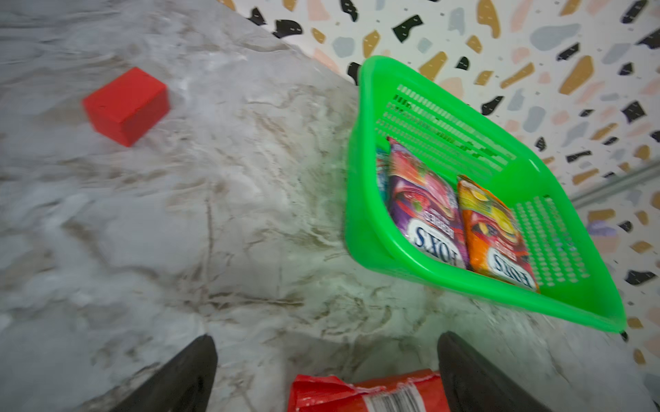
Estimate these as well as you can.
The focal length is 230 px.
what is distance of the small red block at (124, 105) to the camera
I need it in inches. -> 7.1
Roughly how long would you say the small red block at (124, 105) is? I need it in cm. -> 6.2
